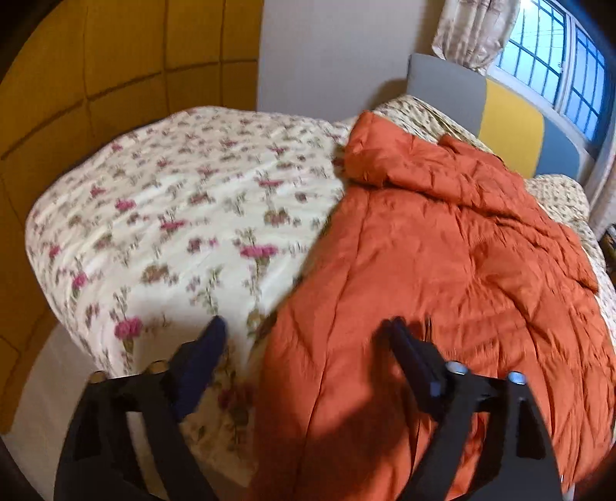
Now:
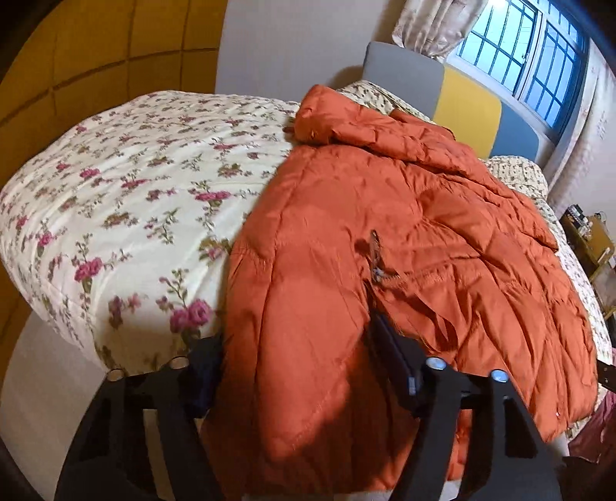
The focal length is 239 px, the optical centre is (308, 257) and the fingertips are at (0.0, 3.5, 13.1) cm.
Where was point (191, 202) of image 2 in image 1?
[236, 259]
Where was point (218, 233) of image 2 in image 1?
[266, 303]
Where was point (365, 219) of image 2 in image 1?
[421, 292]
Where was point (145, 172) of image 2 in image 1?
[185, 211]
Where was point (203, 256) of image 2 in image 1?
[251, 333]
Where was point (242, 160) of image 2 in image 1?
[290, 202]
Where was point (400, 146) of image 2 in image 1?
[456, 191]
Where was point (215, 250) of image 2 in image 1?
[264, 327]
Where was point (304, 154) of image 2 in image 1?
[358, 205]
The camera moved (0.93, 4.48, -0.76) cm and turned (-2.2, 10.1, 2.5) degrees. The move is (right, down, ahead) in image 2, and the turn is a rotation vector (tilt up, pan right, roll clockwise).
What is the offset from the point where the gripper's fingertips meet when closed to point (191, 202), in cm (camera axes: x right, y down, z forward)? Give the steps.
Match in image 1: (236, 259)
Lens distortion: too large to triangulate
Depth ≈ 18.1 cm
Right of the camera ≈ -10.0 cm
Down from the camera ≈ -4.7 cm
From the fingertips = (right, down, depth) - fingertips = (-10.0, -4.7, 18.1) - (0.0, 3.5, 13.1) = (-10.0, -8.2, 5.0) cm
Between the fingers? no
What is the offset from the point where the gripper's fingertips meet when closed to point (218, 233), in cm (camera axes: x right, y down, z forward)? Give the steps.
Match in image 1: (266, 303)
Lens distortion: small
Without the rotation = (266, 303) rotated by (2.2, -10.1, -2.5) degrees = (223, 298)
Shift in y = 298 - 233 = 65 px
Pixels from centre = 298 - 257 = 41 px
Depth = (focal length · move down - pixels from centre · move ahead) / shift = (239 · 4.48 - 41 · (-0.76)) / 65 = (1070.72 - (-31.16)) / 65 = 1101.88 / 65 = 17.0 cm
Right of the camera ≈ -6.8 cm
Down from the camera ≈ -1.8 cm
From the fingertips = (right, down, depth) - fingertips = (-6.8, -1.8, 17.0) - (0.0, 3.5, 13.1) = (-6.8, -5.3, 3.9) cm
Between the fingers? no
